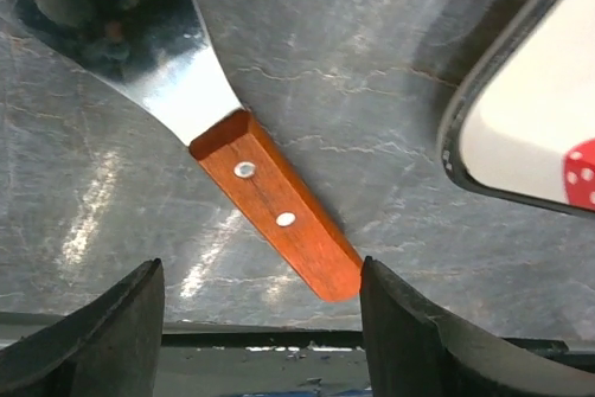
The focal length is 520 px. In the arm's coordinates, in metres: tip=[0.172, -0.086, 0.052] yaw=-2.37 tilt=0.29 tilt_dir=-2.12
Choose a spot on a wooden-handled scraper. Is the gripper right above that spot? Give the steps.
Wooden-handled scraper: pixel (235, 160)
Spot straight below the gripper: (235, 193)
Gap right in the picture: about 0.001 m
Gap up in the picture: about 0.013 m
Picture right, in the arm's axes = (cos(yaw), sin(yaw)) = (cos(-2.37), sin(-2.37)) = (-0.717, -0.697)
Picture up, in the arm's axes = (-sin(yaw), cos(yaw)) = (0.697, -0.717)
Move = gap right * picture right + gap up * picture up = 0.001 * (-0.717, -0.697) + 0.013 * (0.697, -0.717) = (0.008, -0.010) m
Goal = tip + move = (0.172, -0.086) + (0.008, -0.010) = (0.180, -0.096) m
Distance to move = sqrt(0.008^2 + (-0.010)^2) = 0.013 m
Lined up (within 0.02 m)? 0.013 < 0.02, so yes
